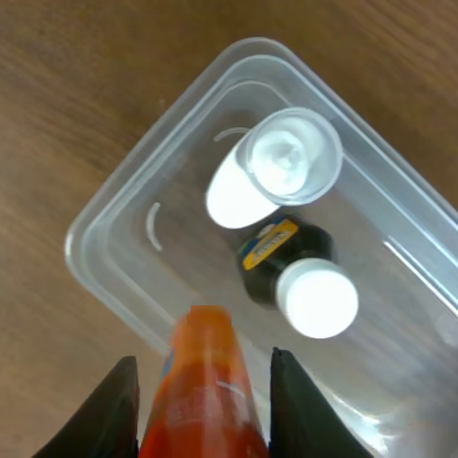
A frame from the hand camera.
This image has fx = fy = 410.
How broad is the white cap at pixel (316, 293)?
0.029m
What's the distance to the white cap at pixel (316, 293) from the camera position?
0.163m
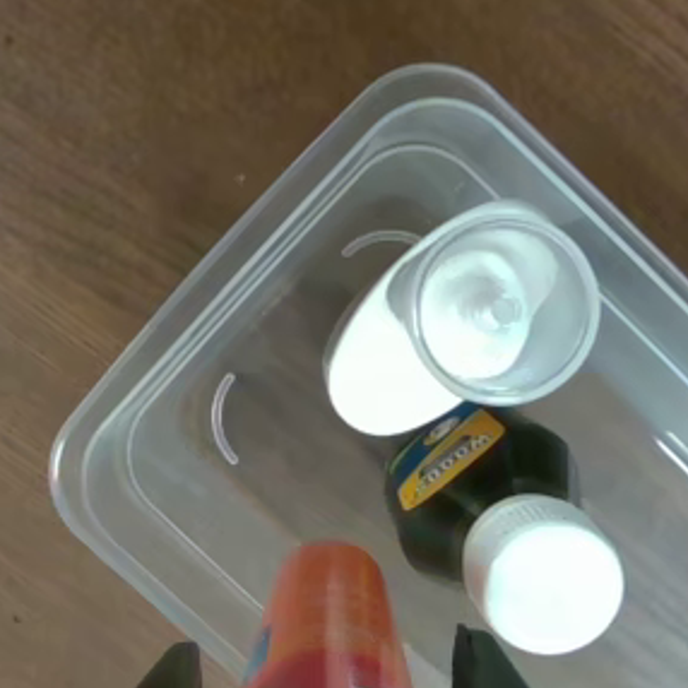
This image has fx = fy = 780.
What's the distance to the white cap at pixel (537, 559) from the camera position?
0.157m
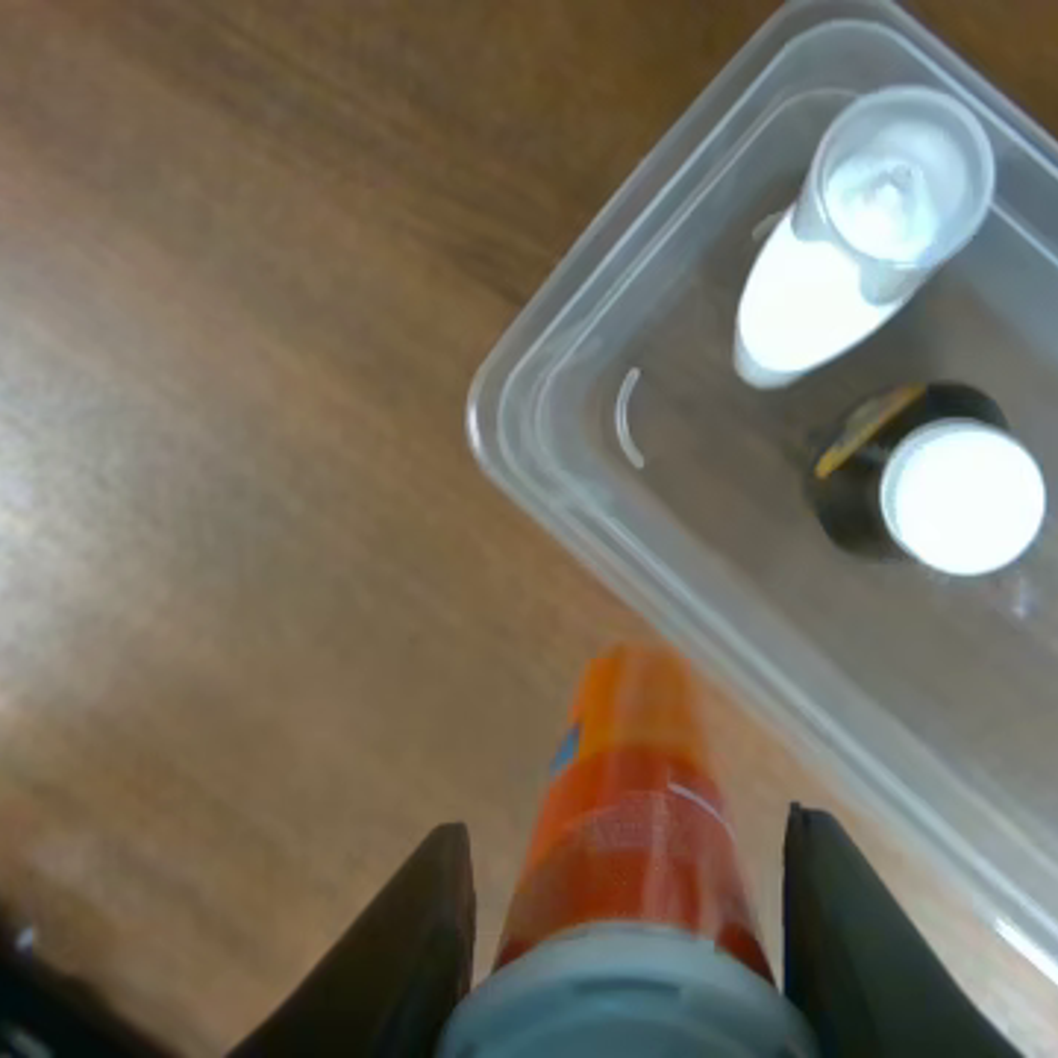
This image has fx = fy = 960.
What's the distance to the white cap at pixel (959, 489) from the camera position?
0.191m
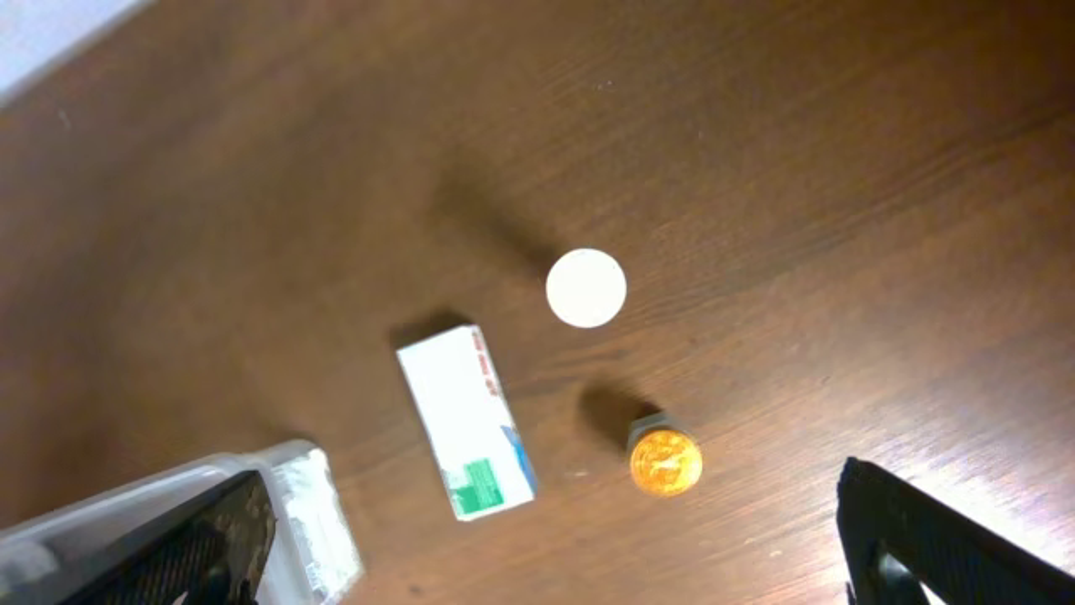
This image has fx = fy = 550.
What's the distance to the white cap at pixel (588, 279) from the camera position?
0.241m
